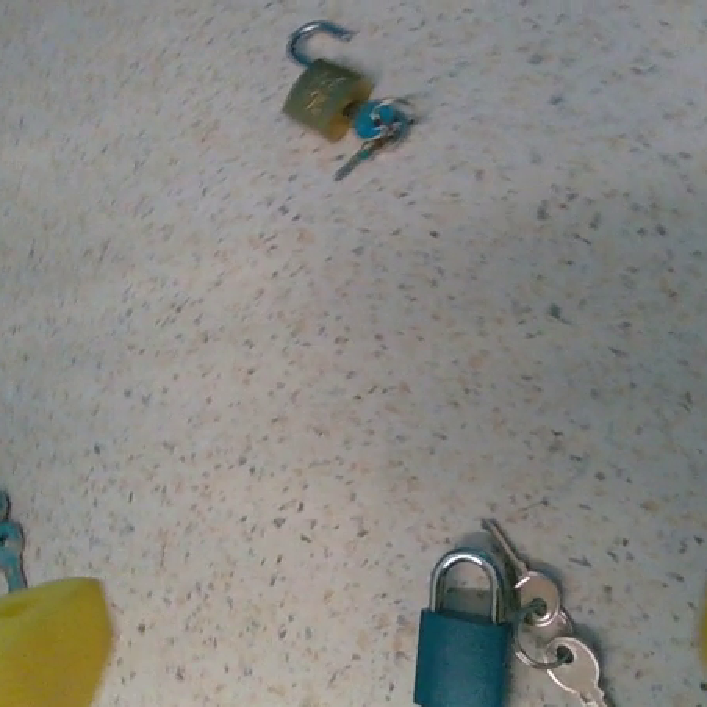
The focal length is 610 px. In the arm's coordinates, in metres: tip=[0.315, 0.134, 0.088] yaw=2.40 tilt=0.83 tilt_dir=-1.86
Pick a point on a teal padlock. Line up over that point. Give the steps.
Teal padlock: at (466, 657)
Spot straight below the gripper: (534, 582)
Error right in the image ≈ -0.017 m
Error up in the image ≈ -0.018 m
Image right, in the arm's axes = (cos(yaw), sin(yaw)) = (cos(2.40), sin(2.40)) = (-0.737, 0.675)
Image up, in the arm's axes = (-sin(yaw), cos(yaw)) = (-0.675, -0.737)
Move = error right × image right + error up × image up = -0.017 × (-0.737, 0.675) + (-0.018) × (-0.675, -0.737) = (0.025, 0.002) m
New position = tip + move = (0.315, 0.134) + (0.025, 0.002) = (0.340, 0.136) m
Length of the move = √(0.025² + 0.002²) = 0.025 m
Lined up before the move (within 0.02 m)? 0.025 ≥ 0.02, so no
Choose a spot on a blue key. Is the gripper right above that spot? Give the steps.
Blue key: at (380, 122)
Spot straight below the gripper: (534, 582)
Error right in the image ≈ -0.039 m
Error up in the image ≈ 0.150 m
Image right, in the arm's axes = (cos(yaw), sin(yaw)) = (cos(2.40), sin(2.40)) = (-0.737, 0.675)
Image up, in the arm's axes = (-sin(yaw), cos(yaw)) = (-0.675, -0.737)
Move = error right × image right + error up × image up = -0.039 × (-0.737, 0.675) + 0.150 × (-0.675, -0.737) = (-0.073, -0.137) m
New position = tip + move = (0.315, 0.134) + (-0.073, -0.137) = (0.242, -0.003) m
Length of the move = √((-0.073)² + (-0.137)²) = 0.155 m
Lined up (within 0.02 m)? 0.155 ≥ 0.02, so no
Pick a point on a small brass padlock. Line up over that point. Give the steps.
Small brass padlock: at (326, 96)
Spot straight below the gripper: (534, 582)
Error right in the image ≈ -0.059 m
Error up in the image ≈ 0.163 m
Image right, in the arm's axes = (cos(yaw), sin(yaw)) = (cos(2.40), sin(2.40)) = (-0.737, 0.675)
Image up, in the arm's axes = (-sin(yaw), cos(yaw)) = (-0.675, -0.737)
Move = error right × image right + error up × image up = -0.059 × (-0.737, 0.675) + 0.163 × (-0.675, -0.737) = (-0.067, -0.160) m
New position = tip + move = (0.315, 0.134) + (-0.067, -0.160) = (0.248, -0.026) m
Length of the move = √((-0.067)² + (-0.160)²) = 0.173 m
Lined up before the move (within 0.02 m)? 0.173 ≥ 0.02, so no
